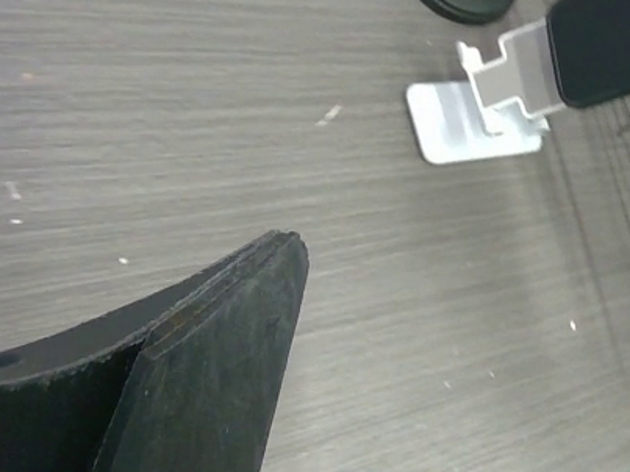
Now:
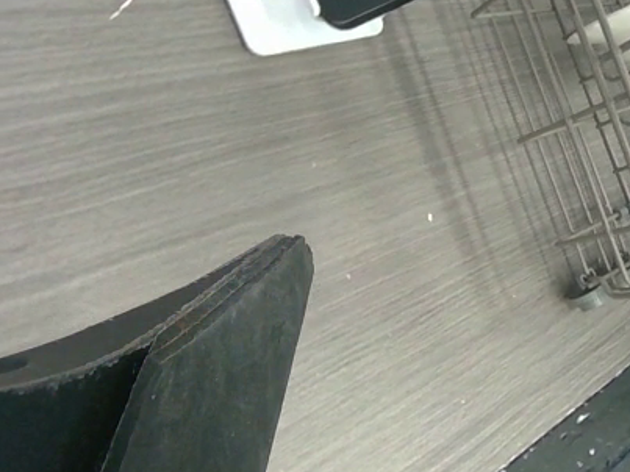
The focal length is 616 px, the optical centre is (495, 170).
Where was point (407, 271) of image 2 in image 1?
[546, 376]
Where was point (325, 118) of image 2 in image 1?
[483, 222]
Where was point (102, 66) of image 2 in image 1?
[307, 164]
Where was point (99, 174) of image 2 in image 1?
hidden
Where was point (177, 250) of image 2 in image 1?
[346, 330]
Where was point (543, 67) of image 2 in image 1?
out of view
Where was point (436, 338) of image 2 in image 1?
[571, 450]
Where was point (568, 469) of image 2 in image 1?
out of view
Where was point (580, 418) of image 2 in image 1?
out of view
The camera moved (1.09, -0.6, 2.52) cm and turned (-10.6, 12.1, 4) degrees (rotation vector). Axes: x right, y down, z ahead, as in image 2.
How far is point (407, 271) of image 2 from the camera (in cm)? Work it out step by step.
Match in image 1: (546, 376)
Lens distortion: small
With the camera's turn undone = (546, 376) rotated by (10.6, -12.1, -4) degrees = (426, 256)
Parallax in x = 426 - 407 = 19 px
Pixels from centre = 426 - 495 = -69 px
Depth = (focal length * move right - pixels from centre * move ahead) / parallax = (616 * 1.09 - (-69) * 2.52) / 19 = (671.44 - (-173.88)) / 19 = 845.32 / 19 = 44.5 cm
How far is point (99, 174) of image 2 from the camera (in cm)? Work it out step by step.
Match in image 1: hidden, so can't triangulate
Estimated depth: about 33.1 cm
